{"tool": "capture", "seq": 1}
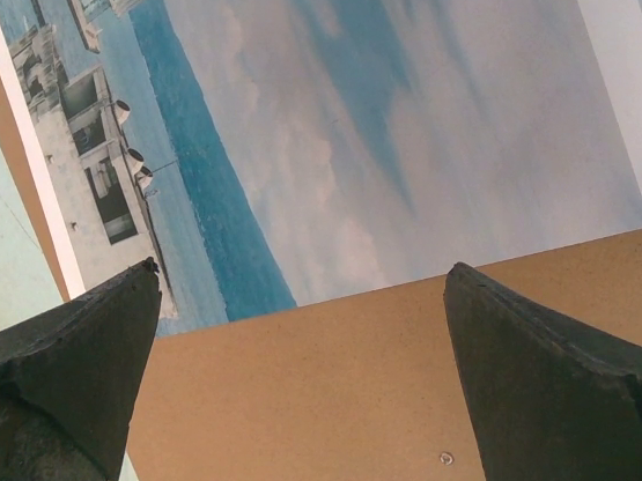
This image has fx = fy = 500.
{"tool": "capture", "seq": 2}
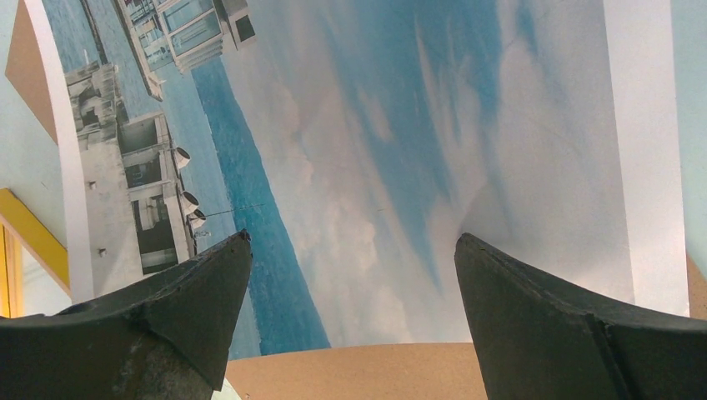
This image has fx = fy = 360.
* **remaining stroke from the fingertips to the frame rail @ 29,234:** 11.7 cm
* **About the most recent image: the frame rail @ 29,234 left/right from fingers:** left: 32.6 cm
